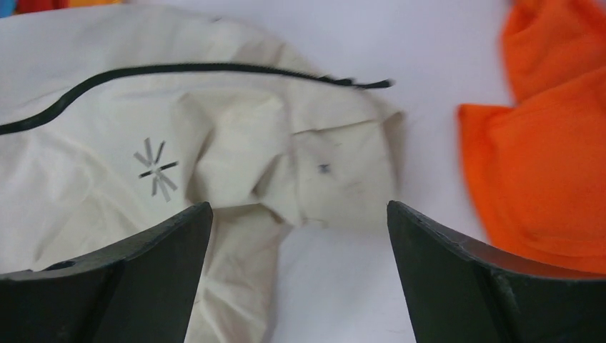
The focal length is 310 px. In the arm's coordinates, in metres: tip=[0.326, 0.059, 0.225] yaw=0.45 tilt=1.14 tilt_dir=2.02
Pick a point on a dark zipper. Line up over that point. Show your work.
Dark zipper: pixel (36, 121)
Spot straight below the gripper: (298, 228)
Offset right in the picture ~ -0.290 m
Offset up in the picture ~ 0.118 m
Picture right, in the arm's axes = (cos(yaw), sin(yaw)) = (cos(0.45), sin(0.45)) = (0.900, 0.435)
Picture up, in the arm's axes = (-sin(yaw), cos(yaw)) = (-0.435, 0.900)
Move = offset right * picture right + offset up * picture up = -0.290 * (0.900, 0.435) + 0.118 * (-0.435, 0.900) = (-0.312, -0.020) m
Target = tip + move = (0.326, 0.059) + (-0.312, -0.020) = (0.014, 0.039) m
Distance to move = sqrt((-0.312)**2 + (-0.020)**2) = 0.313 m
Already lined up (within 0.02 m)? 0.313 >= 0.02, so no
